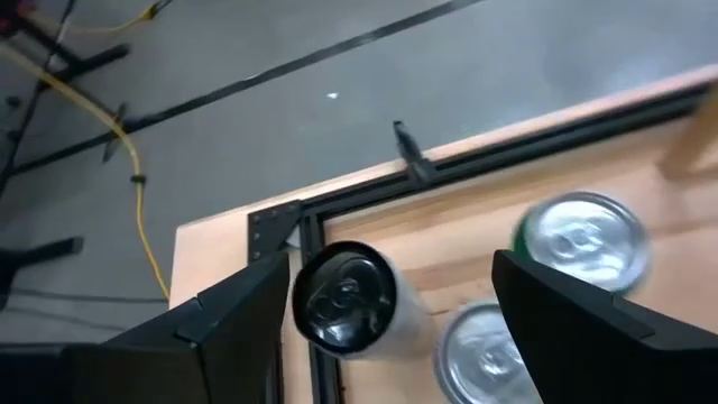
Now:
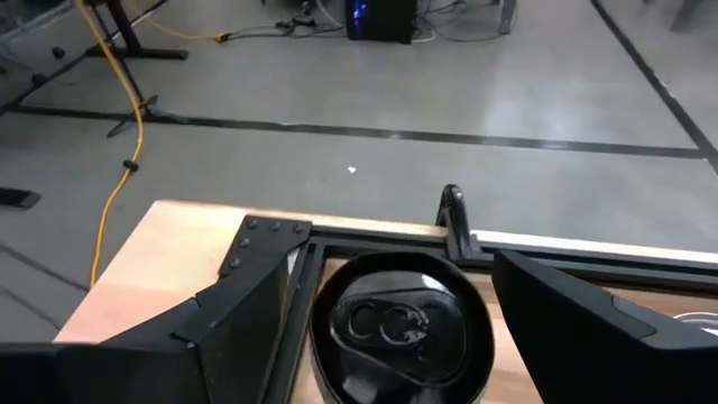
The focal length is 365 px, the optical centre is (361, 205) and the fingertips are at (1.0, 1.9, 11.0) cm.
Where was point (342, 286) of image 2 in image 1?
[306, 286]
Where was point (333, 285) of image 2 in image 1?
[300, 285]
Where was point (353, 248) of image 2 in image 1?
[338, 207]
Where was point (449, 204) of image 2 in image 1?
[401, 140]
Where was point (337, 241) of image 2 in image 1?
[324, 207]
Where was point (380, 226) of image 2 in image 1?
[355, 178]
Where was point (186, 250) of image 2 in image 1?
[218, 260]
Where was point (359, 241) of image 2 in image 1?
[341, 200]
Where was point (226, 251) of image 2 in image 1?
[246, 249]
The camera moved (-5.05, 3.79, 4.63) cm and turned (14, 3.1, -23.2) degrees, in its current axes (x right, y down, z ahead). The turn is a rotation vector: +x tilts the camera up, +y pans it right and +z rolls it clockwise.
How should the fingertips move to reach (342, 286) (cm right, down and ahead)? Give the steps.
Same point in image 1: (306, 286)
Lens distortion: small
Without the rotation = (306, 286) rotated by (-14, -3.1, 23.2) degrees = (232, 350)
Disparity in x = 232 - 342 = -110 px
Pixels from centre = 232 - 361 = -129 px
Depth = (focal length × move right - pixels from centre × move ahead) / disparity = (365 × (-5.05) - (-129) × 4.63) / (-110) = (-1843.25 - (-597.27)) / (-110) = -1245.98 / (-110) = 11.3 cm
Right of the camera = (x - centre x) × depth / focal length = (342 - 361) × 11.3 / 365 = -0.6 cm
Down from the camera = (y - centre y) × depth / focal length = (286 - 205) × 11.3 / 365 = 2.5 cm
From the fingertips = (right, down, depth) - fingertips = (-0.6, 2.5, 11.3) - (1.0, 1.9, 11.0) = (-1.6, 0.6, 0.3) cm
Would closing now pinch that exact spot? yes
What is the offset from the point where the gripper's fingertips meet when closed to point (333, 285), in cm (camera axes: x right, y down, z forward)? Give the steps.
Same point in image 1: (300, 285)
Lens distortion: small
Without the rotation = (300, 285) rotated by (-14, -3.1, 23.2) degrees = (226, 346)
Disparity in x = 226 - 333 = -107 px
Pixels from centre = 226 - 361 = -135 px
Depth = (focal length × move right - pixels from centre × move ahead) / disparity = (365 × (-5.05) - (-135) × 4.63) / (-107) = (-1843.25 - (-625.05)) / (-107) = -1218.2 / (-107) = 11.4 cm
Right of the camera = (x - centre x) × depth / focal length = (333 - 361) × 11.4 / 365 = -0.9 cm
Down from the camera = (y - centre y) × depth / focal length = (285 - 205) × 11.4 / 365 = 2.5 cm
From the fingertips = (right, down, depth) - fingertips = (-0.9, 2.5, 11.4) - (1.0, 1.9, 11.0) = (-1.9, 0.6, 0.4) cm
Would closing now pinch that exact spot? yes
